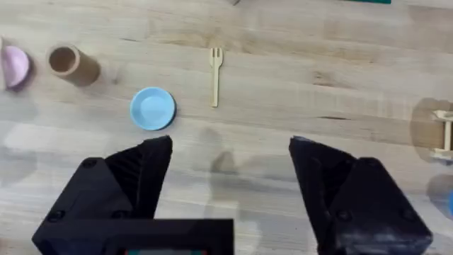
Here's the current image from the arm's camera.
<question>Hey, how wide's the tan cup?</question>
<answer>0.05 m</answer>
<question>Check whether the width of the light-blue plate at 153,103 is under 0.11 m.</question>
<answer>yep</answer>
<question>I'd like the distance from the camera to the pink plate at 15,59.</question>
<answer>0.48 m</answer>
